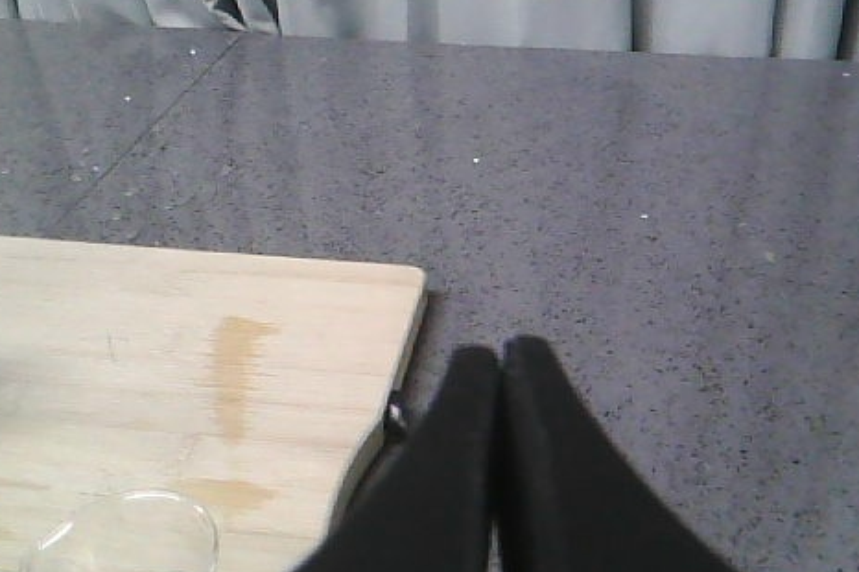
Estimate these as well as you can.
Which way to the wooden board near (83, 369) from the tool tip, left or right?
Left.
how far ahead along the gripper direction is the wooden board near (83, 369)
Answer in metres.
0.227 m.
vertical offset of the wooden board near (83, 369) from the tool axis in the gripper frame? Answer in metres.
Down 0.143 m.
